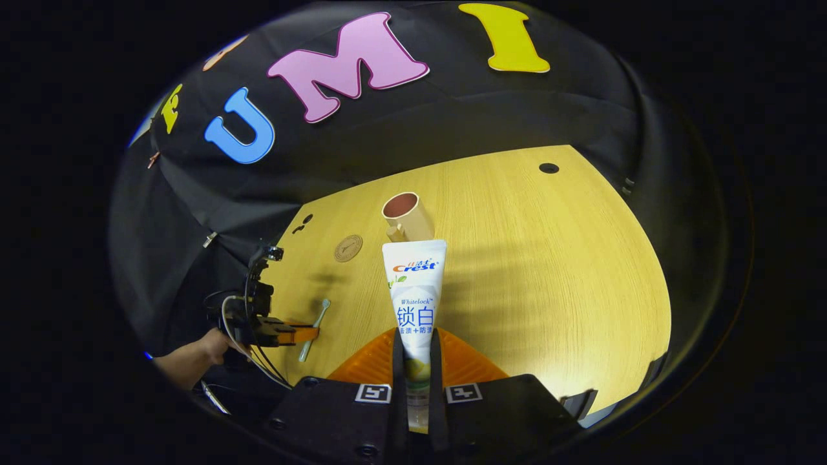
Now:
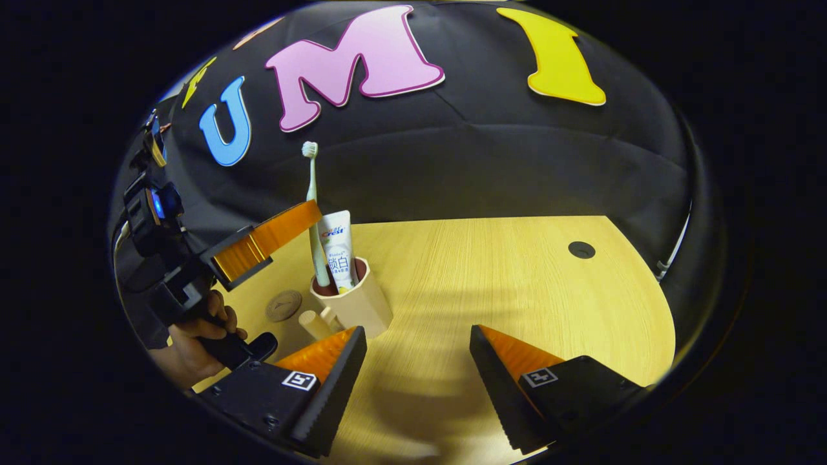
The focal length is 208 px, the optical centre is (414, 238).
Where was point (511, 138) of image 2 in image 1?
[483, 102]
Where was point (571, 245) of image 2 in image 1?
[541, 166]
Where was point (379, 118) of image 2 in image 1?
[387, 102]
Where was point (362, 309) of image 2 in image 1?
[419, 218]
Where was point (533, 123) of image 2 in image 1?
[497, 90]
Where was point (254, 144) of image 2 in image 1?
[278, 138]
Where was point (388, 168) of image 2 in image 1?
[400, 134]
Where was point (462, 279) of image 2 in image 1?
[471, 197]
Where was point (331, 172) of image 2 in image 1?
[355, 145]
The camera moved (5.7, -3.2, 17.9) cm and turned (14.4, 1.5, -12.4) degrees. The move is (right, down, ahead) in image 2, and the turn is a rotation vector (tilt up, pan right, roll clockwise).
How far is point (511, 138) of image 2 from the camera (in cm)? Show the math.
In image 1: (483, 102)
Lens distortion: too large to triangulate
Estimated depth ≈ 30.3 cm
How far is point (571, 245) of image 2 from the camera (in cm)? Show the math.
In image 1: (541, 166)
Lens distortion: too large to triangulate
Estimated depth ≈ 30.4 cm
